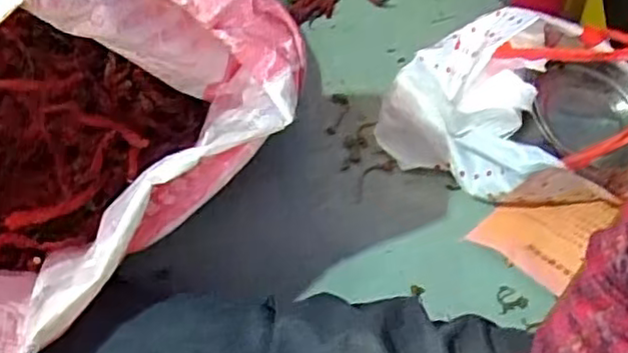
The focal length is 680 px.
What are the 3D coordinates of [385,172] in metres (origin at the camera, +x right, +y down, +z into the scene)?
(0.079, -0.005, 0.770)

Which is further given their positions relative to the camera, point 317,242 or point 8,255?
point 317,242

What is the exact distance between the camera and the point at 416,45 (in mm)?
975

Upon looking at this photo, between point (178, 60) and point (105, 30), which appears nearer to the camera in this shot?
point (105, 30)

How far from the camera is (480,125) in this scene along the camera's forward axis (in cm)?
66.8

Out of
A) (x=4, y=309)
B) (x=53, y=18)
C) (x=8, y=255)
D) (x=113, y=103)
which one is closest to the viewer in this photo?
(x=53, y=18)

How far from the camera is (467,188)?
71.9cm

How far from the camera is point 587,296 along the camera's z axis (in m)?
0.388

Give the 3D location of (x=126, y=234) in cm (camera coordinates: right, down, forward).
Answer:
(-13.1, 4.1, 46.7)

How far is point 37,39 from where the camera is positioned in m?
0.621

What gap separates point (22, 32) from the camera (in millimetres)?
623

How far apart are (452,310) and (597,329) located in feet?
0.874

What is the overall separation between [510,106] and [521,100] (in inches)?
0.45

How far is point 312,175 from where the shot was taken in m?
0.736

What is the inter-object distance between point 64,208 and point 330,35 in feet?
1.683

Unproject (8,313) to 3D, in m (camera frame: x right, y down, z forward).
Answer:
(-0.228, 0.103, 0.494)

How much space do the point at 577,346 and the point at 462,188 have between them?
0.363 meters

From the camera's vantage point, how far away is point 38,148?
1.952 ft

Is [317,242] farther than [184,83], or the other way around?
[317,242]

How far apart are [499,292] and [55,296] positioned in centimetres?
39.7

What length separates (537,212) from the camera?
706 mm

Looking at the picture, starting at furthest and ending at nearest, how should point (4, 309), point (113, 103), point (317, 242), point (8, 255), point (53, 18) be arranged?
point (317, 242)
point (113, 103)
point (8, 255)
point (4, 309)
point (53, 18)

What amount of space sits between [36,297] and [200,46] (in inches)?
8.75
